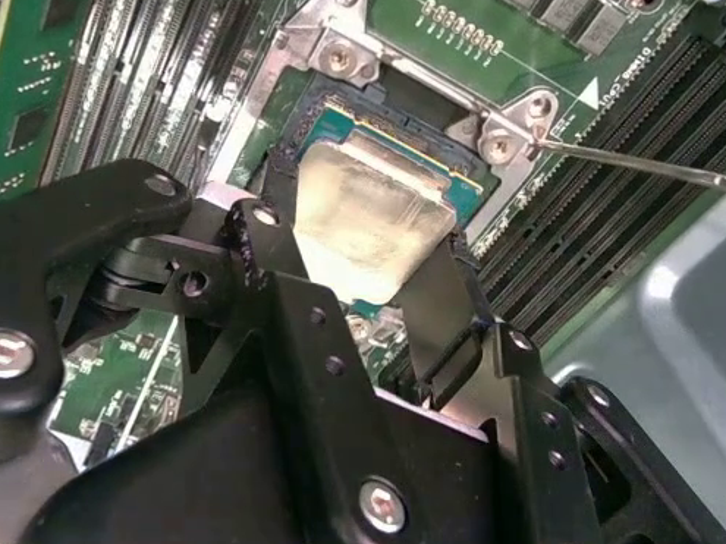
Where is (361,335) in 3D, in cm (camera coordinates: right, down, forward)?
(-0.1, 2.0, 18.4)

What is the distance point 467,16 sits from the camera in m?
0.134

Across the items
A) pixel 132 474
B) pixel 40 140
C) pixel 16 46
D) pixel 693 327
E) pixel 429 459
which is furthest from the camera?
pixel 693 327

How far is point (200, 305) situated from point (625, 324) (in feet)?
0.445

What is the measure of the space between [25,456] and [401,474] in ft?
0.135

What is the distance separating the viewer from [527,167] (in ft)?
0.510

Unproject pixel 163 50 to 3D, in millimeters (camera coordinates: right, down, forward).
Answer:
(-47, -52, 132)

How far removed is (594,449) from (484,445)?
0.028 meters

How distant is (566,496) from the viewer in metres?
0.082

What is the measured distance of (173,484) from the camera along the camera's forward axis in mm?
59

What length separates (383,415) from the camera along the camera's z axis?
0.247 feet

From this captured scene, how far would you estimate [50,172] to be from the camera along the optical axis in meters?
0.147

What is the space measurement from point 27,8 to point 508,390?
110mm

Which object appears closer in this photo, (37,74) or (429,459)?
(429,459)

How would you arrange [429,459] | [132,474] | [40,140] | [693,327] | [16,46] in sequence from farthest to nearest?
[693,327]
[40,140]
[16,46]
[429,459]
[132,474]

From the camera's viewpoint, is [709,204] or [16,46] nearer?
[16,46]

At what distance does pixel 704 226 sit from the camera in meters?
0.172

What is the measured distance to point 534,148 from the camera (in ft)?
0.497

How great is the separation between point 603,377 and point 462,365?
0.080 meters

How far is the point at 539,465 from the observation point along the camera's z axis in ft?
0.276

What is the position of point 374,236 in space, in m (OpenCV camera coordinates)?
(0.003, -0.009, 0.151)

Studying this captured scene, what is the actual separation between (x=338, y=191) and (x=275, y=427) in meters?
0.080

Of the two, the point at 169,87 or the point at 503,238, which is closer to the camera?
the point at 169,87
